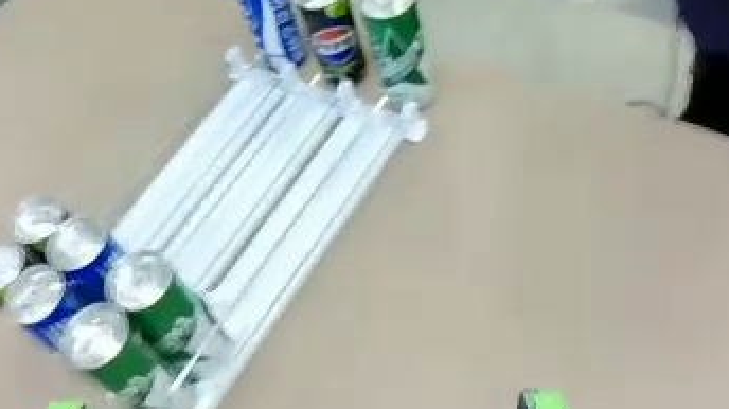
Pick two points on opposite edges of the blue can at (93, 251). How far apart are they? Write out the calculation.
True size ≈ 4.8 cm
Edge pixels: (65, 279), (109, 236)
Size in the image = √((109 - 65)² + (279 - 236)²) = 62 px
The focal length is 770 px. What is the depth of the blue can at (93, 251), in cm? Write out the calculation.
Distance from the camera = focal length × true size / size in the image = 770 × 4.8 / 62 = 59.6 cm
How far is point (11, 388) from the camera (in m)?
0.69
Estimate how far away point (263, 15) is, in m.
0.79
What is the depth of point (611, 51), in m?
1.91
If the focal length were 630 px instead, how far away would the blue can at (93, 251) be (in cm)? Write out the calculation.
Distance from the camera = focal length × true size / size in the image = 630 × 4.8 / 62 = 48.8 cm
